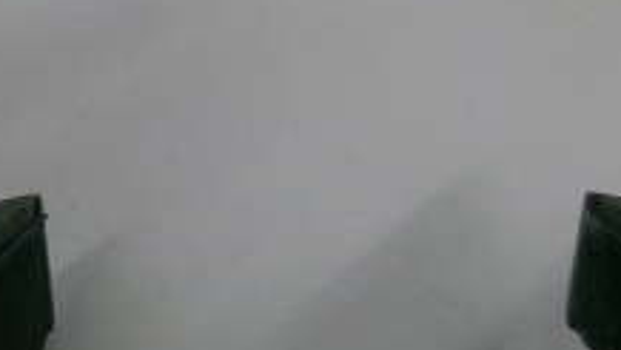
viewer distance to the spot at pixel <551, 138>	14 cm
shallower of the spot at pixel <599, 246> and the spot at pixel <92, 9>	the spot at pixel <599, 246>
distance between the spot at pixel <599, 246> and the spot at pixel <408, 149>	5 cm
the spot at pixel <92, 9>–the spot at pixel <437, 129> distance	8 cm
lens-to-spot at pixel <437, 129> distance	13 cm
